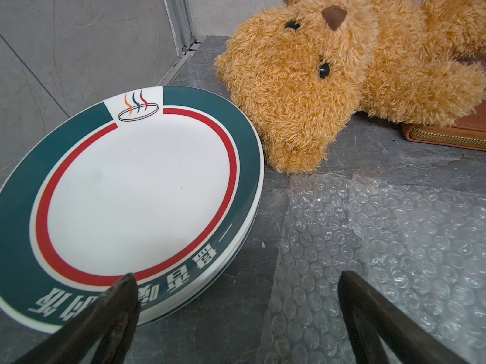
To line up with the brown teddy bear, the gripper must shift right.
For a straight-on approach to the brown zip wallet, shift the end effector 20.5 cm to the right and 4.2 cm up.
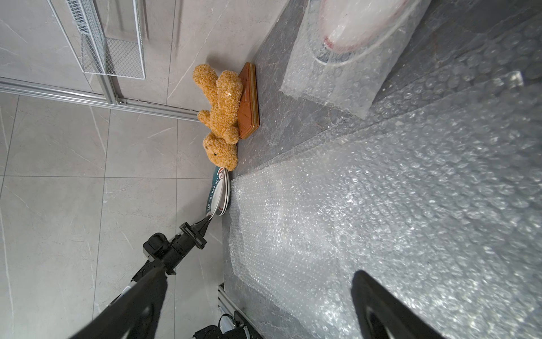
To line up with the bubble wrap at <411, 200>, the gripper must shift right.
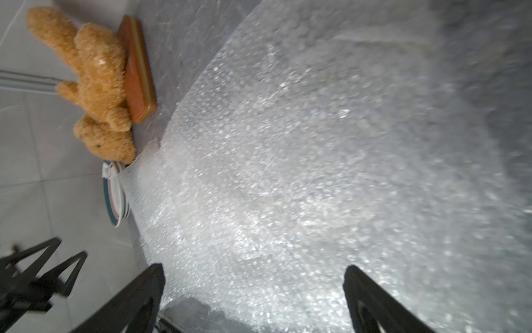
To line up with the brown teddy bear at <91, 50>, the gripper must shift left.
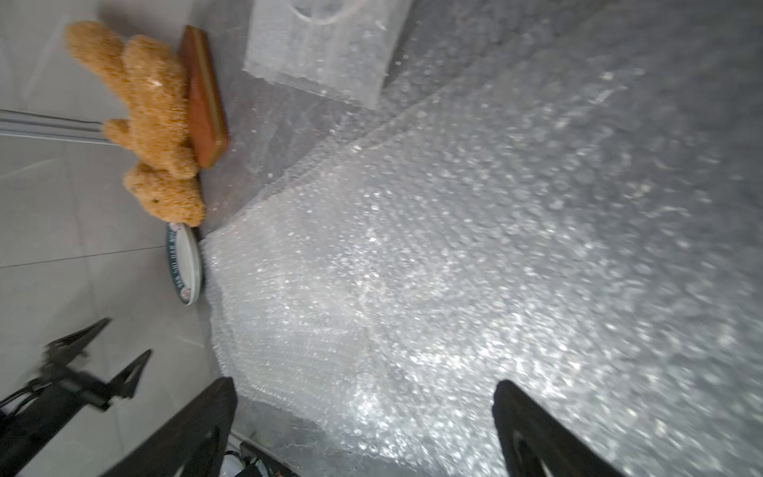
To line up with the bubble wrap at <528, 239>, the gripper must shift right.
